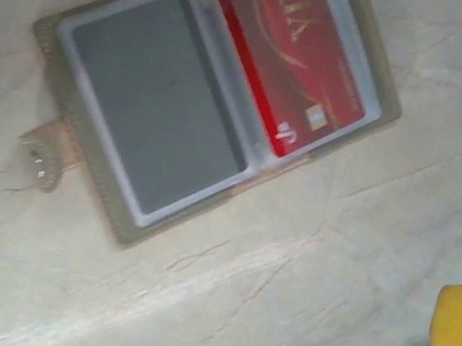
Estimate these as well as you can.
Reading the picture as a north-up map, is the grey card @ (156, 106) further south than the red card @ (291, 47)?
=> yes
If you number the objects in this photo along a horizontal line so that the grey card @ (156, 106) gets a larger number than the red card @ (291, 47), do you start counting from the left or right?
=> right
Listing them left to right as the camera sees them, which should I name first, the grey card @ (156, 106) or the red card @ (291, 47)?
=> the grey card
